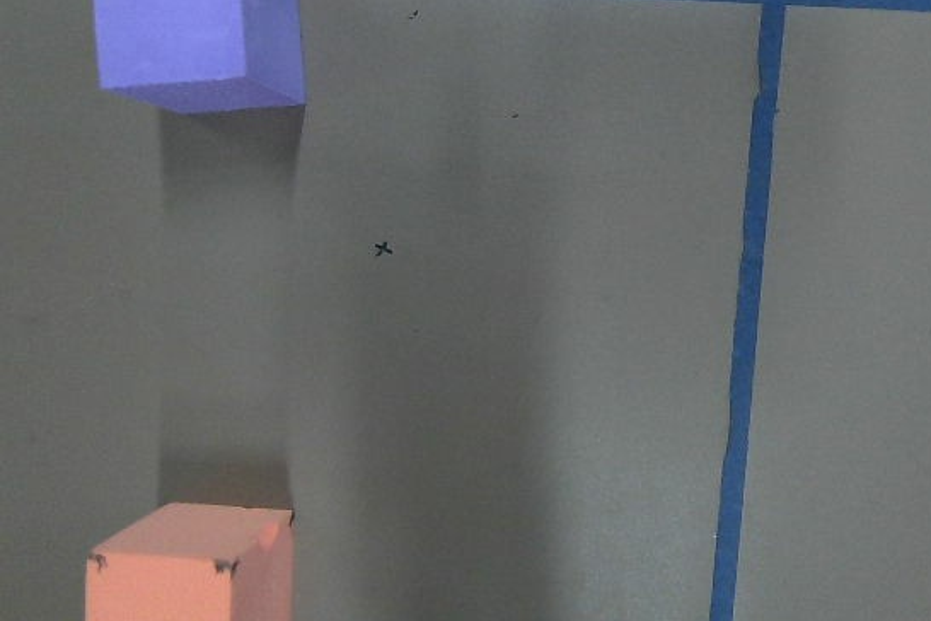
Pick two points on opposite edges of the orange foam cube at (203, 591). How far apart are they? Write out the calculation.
Real size ~ 8.4 cm
Endpoints: (86, 591), (290, 591)
Size in the image = 290 - 86 = 204 px
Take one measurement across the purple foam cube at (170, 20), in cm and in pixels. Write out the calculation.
Real size ~ 8.0 cm
Endpoints: (96, 26), (297, 10)
Size in the image = sqrt((297 - 96)**2 + (26 - 10)**2) = 202 px
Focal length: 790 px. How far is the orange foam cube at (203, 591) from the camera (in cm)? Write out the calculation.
Depth = focal length * real size / size in the image = 790 * 8.4 / 204 = 32.5 cm
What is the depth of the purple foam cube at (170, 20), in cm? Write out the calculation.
Depth = focal length * real size / size in the image = 790 * 8.0 / 202 = 31.3 cm
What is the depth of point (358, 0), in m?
0.357
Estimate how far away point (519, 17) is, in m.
0.352
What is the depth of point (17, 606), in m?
0.379
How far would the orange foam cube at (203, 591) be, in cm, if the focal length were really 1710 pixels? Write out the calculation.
Depth = focal length * real size / size in the image = 1710 * 8.4 / 204 = 70.4 cm
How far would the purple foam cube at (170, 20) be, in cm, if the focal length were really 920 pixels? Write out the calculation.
Depth = focal length * real size / size in the image = 920 * 8.0 / 202 = 36.4 cm
